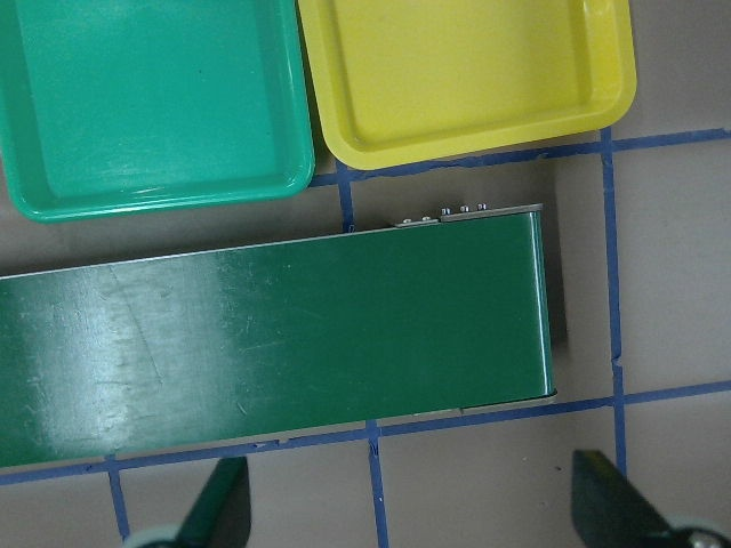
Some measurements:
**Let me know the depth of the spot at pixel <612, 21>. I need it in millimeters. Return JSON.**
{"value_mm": 434}

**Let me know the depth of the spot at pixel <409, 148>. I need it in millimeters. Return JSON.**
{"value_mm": 437}

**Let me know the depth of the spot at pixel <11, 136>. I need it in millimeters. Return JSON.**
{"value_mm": 430}

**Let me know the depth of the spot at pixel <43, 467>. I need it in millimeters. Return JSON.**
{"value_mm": 492}

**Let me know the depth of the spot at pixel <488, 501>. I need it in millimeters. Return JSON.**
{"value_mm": 518}

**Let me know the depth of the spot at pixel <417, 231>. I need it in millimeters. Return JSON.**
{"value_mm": 407}

